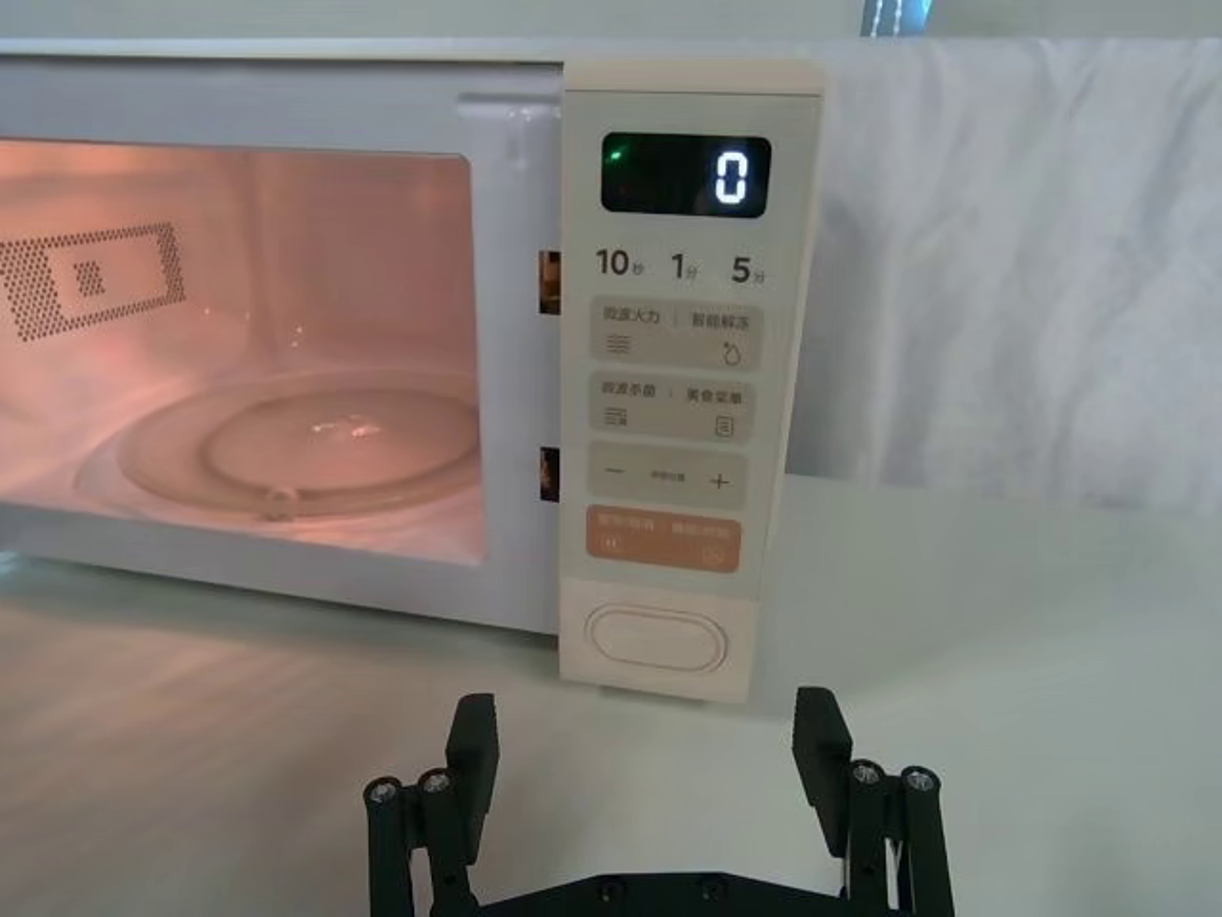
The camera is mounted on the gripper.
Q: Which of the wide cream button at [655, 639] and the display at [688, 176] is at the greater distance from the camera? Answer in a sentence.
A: Checking the wide cream button at [655, 639] against the display at [688, 176], the farther from the camera turns out to be the wide cream button.
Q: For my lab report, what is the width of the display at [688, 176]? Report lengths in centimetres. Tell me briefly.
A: The display at [688, 176] has a width of 2.4 cm.
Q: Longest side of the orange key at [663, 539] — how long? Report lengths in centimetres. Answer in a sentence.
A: The longest visible dimension of the orange key at [663, 539] is 5.9 cm.
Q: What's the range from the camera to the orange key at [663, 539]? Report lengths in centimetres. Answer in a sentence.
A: From the look of it, the orange key at [663, 539] is 28.6 cm from the camera.
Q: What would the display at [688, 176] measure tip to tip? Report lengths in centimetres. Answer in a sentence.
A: A ruler laid along the display at [688, 176] would read about 5.2 cm.
